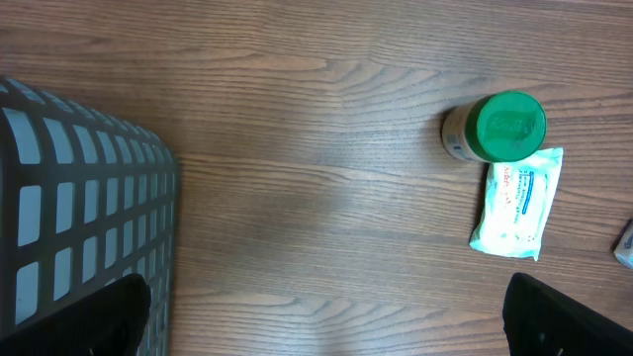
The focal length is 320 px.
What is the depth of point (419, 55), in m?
0.370
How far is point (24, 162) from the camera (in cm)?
13.8
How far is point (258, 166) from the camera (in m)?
0.380
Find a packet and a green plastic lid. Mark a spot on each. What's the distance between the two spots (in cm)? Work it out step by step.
Packet: at (521, 182), depth ≈ 35.3 cm
Green plastic lid: at (506, 122), depth ≈ 29.1 cm
Difference across the image ≈ 7.7 cm
Depth difference = 35.3 - 29.1 = 6.2 cm
Distance = sqrt(difference across the image^2 + depth difference^2) = sqrt(7.7^2 + 6.2^2) = 9.9 cm
